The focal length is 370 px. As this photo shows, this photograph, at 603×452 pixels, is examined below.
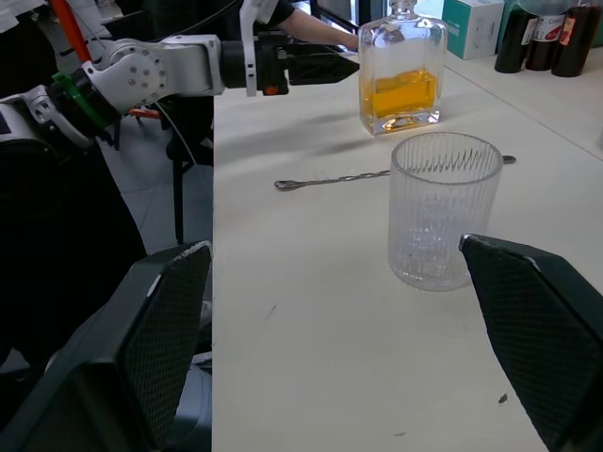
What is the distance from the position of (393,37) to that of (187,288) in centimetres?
39.5

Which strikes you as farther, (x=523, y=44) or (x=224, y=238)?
(x=523, y=44)

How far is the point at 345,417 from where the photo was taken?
0.21 m

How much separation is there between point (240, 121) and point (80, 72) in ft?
0.72

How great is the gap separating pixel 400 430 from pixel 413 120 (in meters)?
0.35

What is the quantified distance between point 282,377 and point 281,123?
35.9 cm

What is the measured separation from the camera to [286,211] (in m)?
0.36

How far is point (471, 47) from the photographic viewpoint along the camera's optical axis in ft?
2.01

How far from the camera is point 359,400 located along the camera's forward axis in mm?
214

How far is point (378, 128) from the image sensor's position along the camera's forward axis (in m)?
0.45

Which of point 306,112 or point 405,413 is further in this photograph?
point 306,112

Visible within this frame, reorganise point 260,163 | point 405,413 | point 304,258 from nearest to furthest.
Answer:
point 405,413
point 304,258
point 260,163

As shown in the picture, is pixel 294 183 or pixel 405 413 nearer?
pixel 405 413

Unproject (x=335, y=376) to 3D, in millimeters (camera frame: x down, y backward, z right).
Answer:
(95, -227, 21)

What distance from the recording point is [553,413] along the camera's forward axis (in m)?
0.07

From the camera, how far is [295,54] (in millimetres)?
374

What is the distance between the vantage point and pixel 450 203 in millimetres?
218

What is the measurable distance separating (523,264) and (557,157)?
1.253 ft

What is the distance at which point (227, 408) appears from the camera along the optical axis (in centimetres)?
21.9

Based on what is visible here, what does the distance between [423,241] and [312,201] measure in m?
0.14

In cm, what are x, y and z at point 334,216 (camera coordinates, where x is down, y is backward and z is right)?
(-0.6, -34.5, 3.1)

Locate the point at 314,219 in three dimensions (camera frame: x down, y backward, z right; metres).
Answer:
(-0.002, -0.345, 0.012)

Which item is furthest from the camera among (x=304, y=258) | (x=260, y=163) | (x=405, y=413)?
(x=260, y=163)
